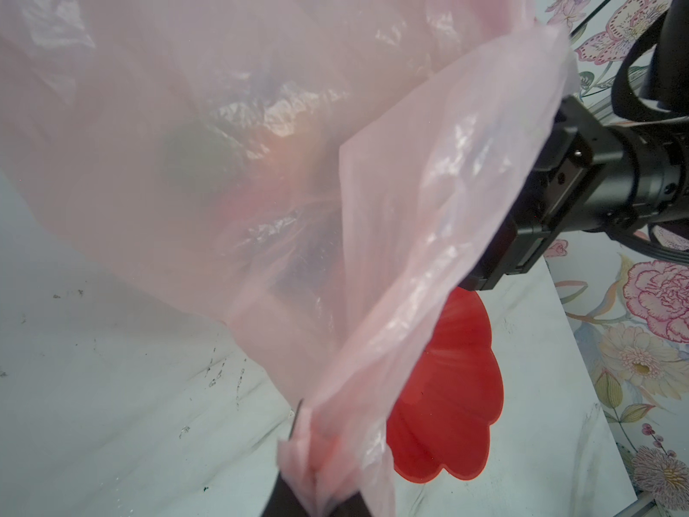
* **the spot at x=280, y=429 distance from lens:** 24.7 centimeters
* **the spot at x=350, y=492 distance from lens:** 6.8 centimeters
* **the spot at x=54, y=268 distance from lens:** 18.9 centimeters
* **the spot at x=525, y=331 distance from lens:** 56.7 centimeters
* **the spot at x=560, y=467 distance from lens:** 47.7 centimeters
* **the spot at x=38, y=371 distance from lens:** 16.9 centimeters
